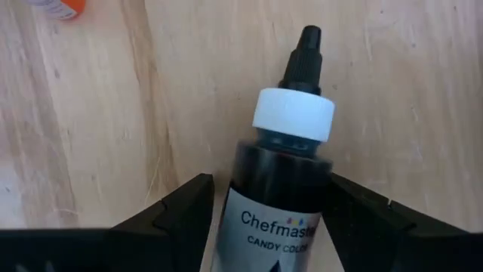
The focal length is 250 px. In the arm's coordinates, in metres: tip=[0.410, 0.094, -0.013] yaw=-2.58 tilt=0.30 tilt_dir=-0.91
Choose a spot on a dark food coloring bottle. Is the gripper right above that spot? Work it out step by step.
Dark food coloring bottle: at (270, 218)
Where the gripper would land: (266, 178)
Error right in the picture ≈ -0.001 m
Error up in the picture ≈ -0.005 m
Picture right, in the arm's axes = (cos(yaw), sin(yaw)) = (cos(-2.58), sin(-2.58)) = (-0.846, -0.533)
Picture up, in the arm's axes = (-sin(yaw), cos(yaw)) = (0.533, -0.846)
Move = error right × picture right + error up × picture up = -0.001 × (-0.846, -0.533) + (-0.005) × (0.533, -0.846) = (-0.002, 0.005) m
Goal = tip + move = (0.410, 0.094) + (-0.002, 0.005) = (0.408, 0.099) m
Length of the move = √((-0.002)² + 0.005²) = 0.005 m
Lined up (within 0.02 m)? 0.005 < 0.02, so yes
